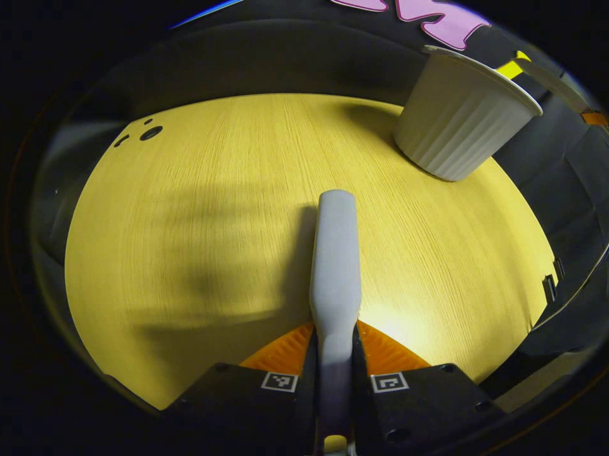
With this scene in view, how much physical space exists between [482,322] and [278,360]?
0.249 m

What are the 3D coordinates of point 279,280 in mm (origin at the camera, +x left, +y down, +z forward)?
(22, 51, 168)

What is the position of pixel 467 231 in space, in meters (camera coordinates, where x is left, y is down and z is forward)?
(-0.224, 0.004, 0.215)

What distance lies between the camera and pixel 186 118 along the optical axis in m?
0.273

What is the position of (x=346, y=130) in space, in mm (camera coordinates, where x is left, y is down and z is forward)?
(-59, -174, 280)

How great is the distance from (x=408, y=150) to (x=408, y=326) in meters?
0.276

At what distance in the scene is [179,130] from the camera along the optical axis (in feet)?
0.835

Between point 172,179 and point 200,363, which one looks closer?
point 200,363

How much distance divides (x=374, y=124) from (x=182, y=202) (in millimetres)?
334

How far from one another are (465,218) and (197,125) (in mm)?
451

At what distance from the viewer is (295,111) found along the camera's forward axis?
0.294m

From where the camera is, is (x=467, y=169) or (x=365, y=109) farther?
(x=365, y=109)

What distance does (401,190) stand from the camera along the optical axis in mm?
235

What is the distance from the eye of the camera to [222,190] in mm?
206

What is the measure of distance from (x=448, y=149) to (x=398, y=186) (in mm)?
102

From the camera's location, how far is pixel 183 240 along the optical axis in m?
0.175

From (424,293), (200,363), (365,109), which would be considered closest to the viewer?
(200,363)

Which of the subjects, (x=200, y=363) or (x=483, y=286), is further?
(x=483, y=286)

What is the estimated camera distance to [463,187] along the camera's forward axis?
10.26 inches

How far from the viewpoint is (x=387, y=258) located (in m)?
0.187

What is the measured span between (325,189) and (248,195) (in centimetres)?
8.4

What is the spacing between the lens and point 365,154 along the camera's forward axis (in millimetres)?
257

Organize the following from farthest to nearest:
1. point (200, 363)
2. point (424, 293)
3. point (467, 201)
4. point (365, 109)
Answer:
point (365, 109) > point (467, 201) > point (424, 293) > point (200, 363)
